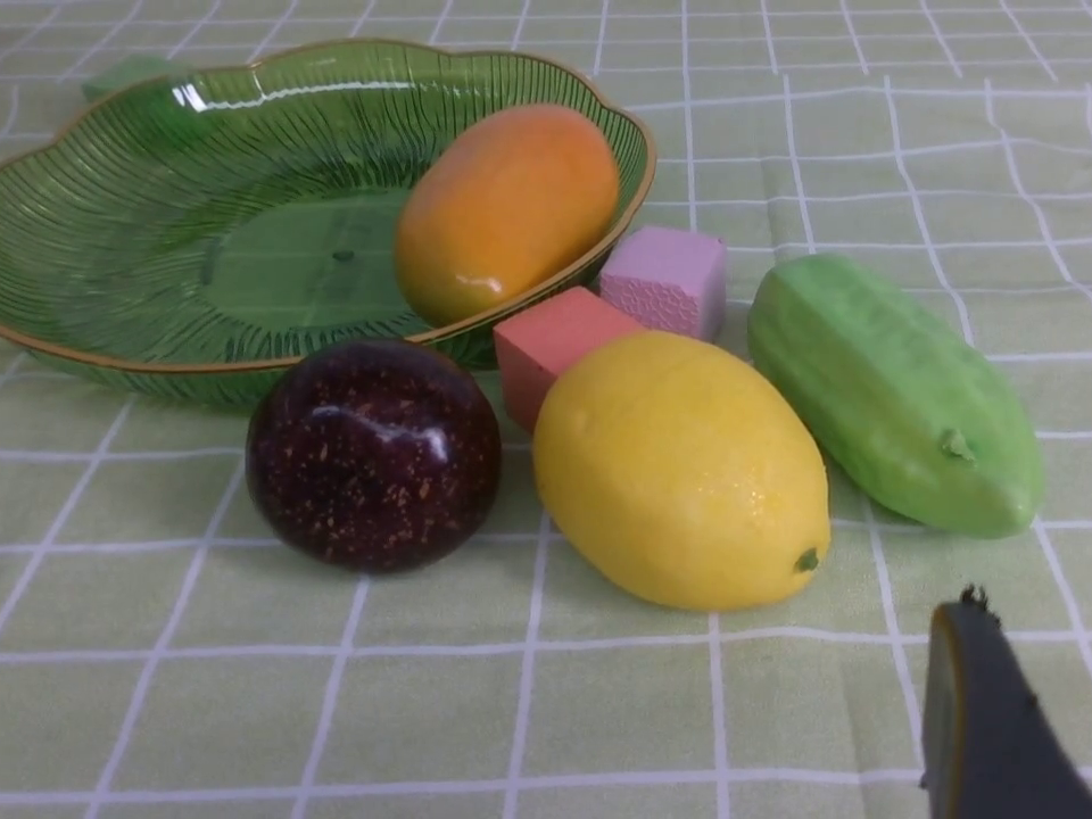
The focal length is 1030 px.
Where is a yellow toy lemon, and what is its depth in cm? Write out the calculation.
Position in the image: (679, 462)
Edges: (584, 356), (780, 600)
Span in the image = sqrt((780 - 584)^2 + (600 - 356)^2) = 313 px
Actual span ≈ 8.5 cm
Depth = focal length * actual span / span in the image = 1030 * 8.5 / 313 = 28.0 cm
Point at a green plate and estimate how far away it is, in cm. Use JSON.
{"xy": [173, 242], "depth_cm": 42.4}
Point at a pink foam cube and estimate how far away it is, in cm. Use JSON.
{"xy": [663, 274], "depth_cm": 35.2}
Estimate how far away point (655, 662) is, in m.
0.276
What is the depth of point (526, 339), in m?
0.325
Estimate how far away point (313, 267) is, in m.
0.419
